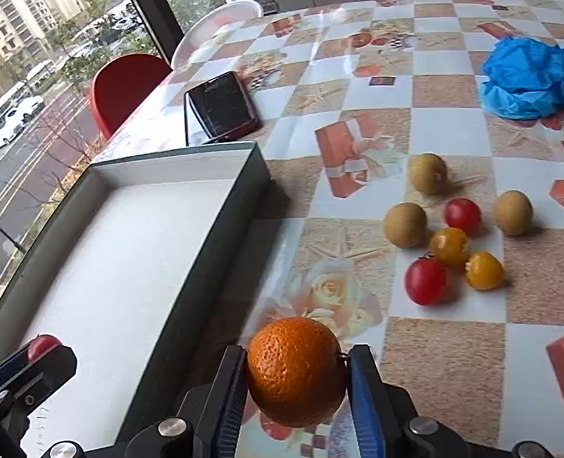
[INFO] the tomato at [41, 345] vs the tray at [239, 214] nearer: the tomato
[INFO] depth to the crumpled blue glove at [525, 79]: 24 cm
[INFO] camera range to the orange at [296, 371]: 10 cm
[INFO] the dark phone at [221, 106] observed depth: 39 cm
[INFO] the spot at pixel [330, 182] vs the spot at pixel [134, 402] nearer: the spot at pixel [134, 402]
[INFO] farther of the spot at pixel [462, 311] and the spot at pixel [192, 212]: the spot at pixel [192, 212]
